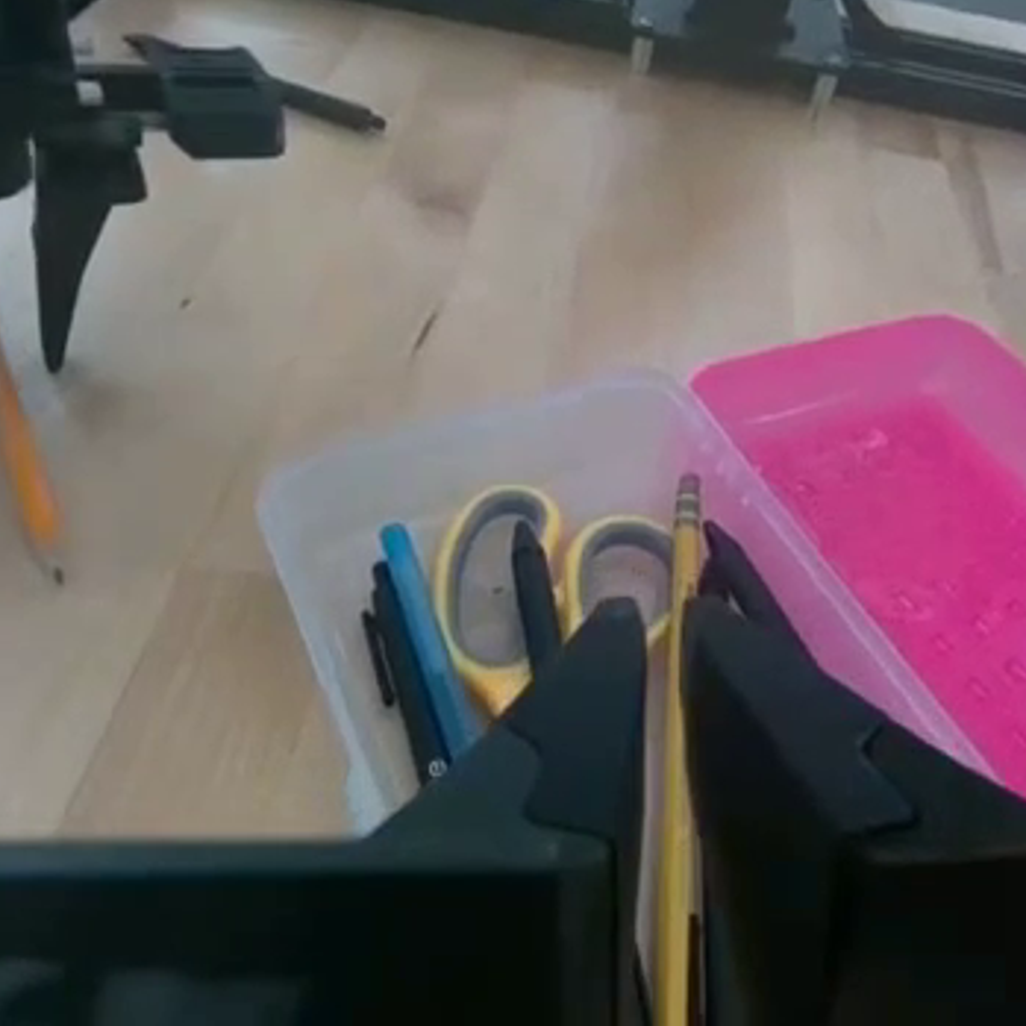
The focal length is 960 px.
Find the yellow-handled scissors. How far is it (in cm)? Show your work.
Location: (618, 554)
Edges: (442, 624), (662, 526)
Apparent span = sqrt((662 - 442)^2 + (624 - 526)^2) = 241 px
True span ≈ 7.2 cm
Depth = focal length * true span / apparent span = 960 * 7.2 / 241 = 28.7 cm
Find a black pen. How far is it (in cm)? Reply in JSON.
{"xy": [401, 662], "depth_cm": 25.0}
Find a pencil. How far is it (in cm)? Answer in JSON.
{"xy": [36, 501], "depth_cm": 27.3}
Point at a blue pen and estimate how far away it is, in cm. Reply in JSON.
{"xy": [401, 557], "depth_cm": 26.6}
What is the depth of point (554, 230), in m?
0.419
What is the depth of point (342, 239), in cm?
39.0
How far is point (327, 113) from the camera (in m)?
0.452
